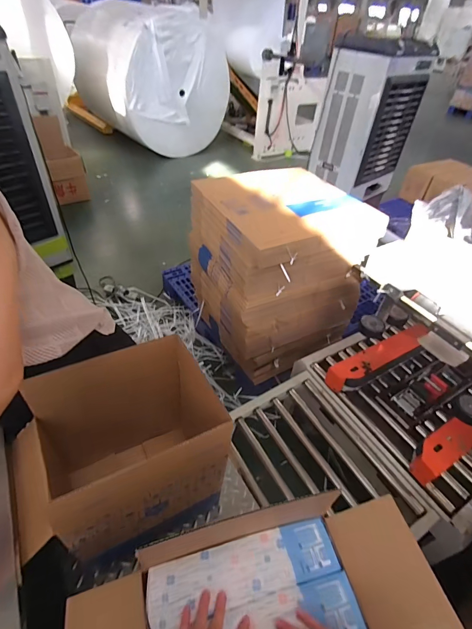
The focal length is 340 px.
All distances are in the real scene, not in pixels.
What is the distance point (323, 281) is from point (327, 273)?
43 millimetres

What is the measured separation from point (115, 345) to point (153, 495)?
0.347 meters

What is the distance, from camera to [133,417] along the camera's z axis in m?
0.948

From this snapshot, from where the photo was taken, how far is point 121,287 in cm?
220.2

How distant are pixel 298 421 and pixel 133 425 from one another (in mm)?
569

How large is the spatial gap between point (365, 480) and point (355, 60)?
2125 millimetres

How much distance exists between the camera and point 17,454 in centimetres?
69.7

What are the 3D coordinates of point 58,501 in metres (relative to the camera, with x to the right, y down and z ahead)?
(-0.307, 0.323, 0.580)

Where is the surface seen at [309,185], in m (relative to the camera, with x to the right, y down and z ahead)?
(0.347, -0.605, 1.576)

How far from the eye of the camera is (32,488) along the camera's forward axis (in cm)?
63.0

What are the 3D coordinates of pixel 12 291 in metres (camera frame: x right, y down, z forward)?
(-0.352, -0.036, 0.529)

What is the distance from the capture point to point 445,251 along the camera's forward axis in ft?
3.435

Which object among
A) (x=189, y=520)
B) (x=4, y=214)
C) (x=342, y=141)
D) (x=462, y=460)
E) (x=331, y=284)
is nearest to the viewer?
(x=4, y=214)

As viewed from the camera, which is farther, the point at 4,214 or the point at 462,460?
the point at 462,460

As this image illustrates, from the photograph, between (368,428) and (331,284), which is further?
(331,284)

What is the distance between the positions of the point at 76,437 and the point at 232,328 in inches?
28.75

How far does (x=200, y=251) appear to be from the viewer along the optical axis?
1502 millimetres

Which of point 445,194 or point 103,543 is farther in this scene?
point 445,194

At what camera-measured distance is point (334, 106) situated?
2.098 meters

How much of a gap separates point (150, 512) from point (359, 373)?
0.786 m

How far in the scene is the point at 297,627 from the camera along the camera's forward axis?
521 millimetres

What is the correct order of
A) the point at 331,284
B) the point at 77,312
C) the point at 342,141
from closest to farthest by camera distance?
1. the point at 77,312
2. the point at 331,284
3. the point at 342,141

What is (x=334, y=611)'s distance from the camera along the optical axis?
543 millimetres
